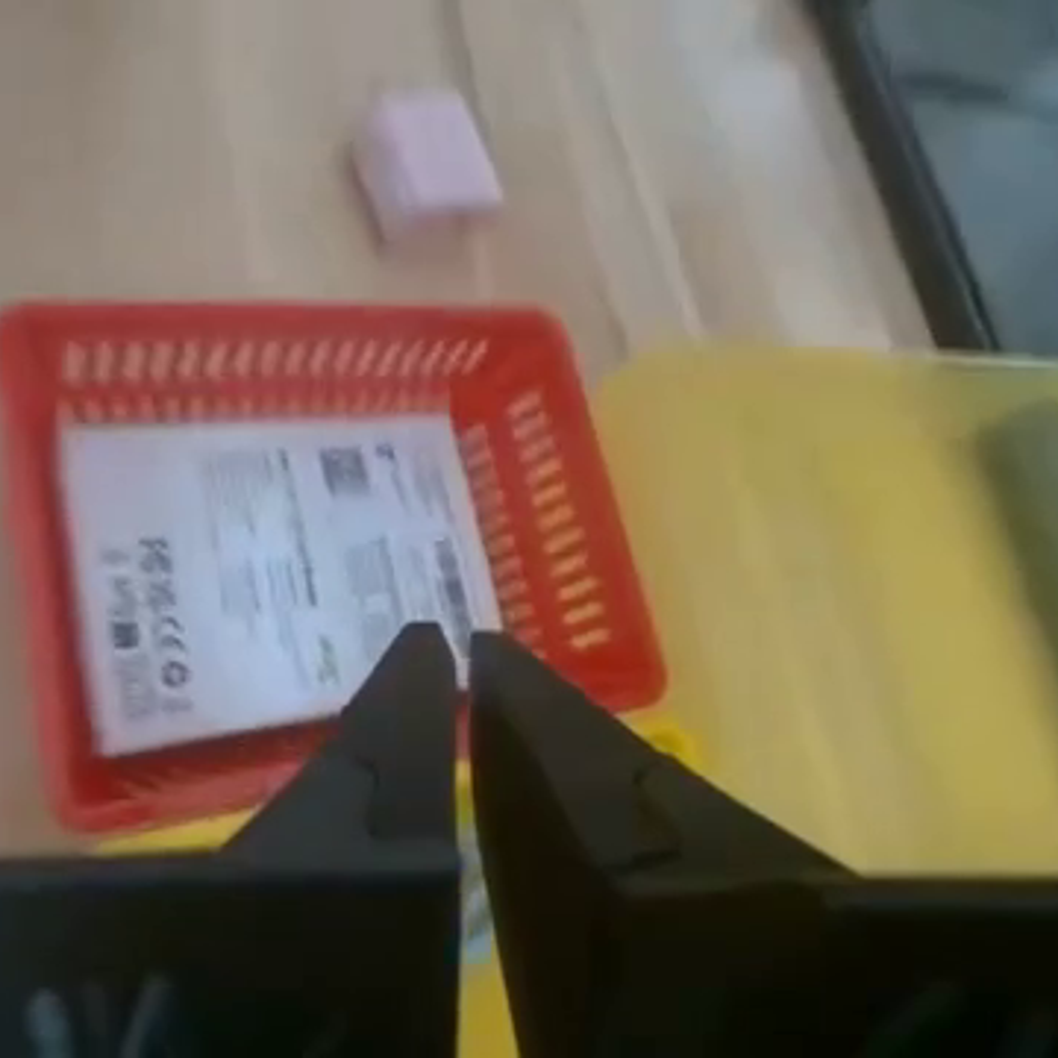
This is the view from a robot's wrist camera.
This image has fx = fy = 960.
The pink cube located at 427,154 has a depth from the camera of 31.8 cm.
The real-world width of the pink cube located at 427,154 is close to 4.5 cm.
Measured from the camera, the white printed packet located at 265,574 is 25.6 cm away.
In this image, the depth of the red bin located at 283,351 is roughly 25.1 cm.
